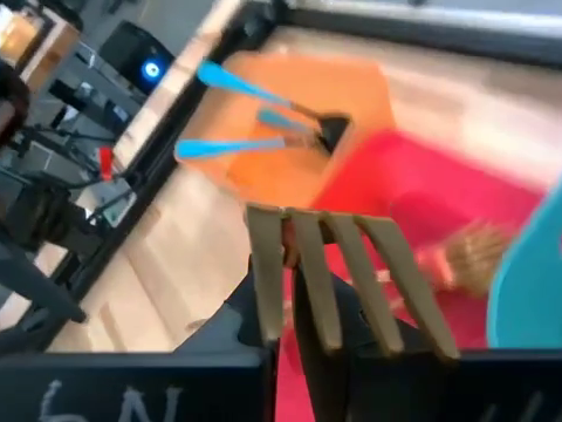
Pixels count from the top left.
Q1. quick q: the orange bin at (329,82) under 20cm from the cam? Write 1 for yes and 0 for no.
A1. 0

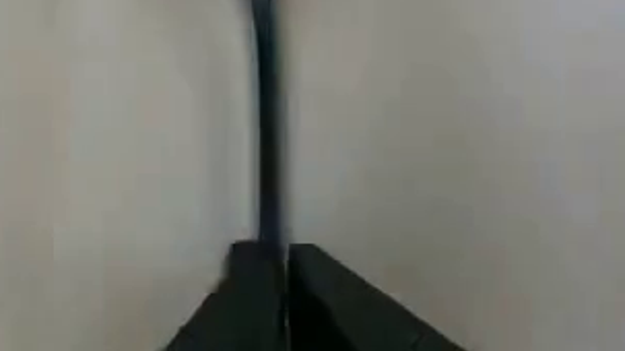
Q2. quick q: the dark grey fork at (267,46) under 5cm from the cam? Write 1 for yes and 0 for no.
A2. 0

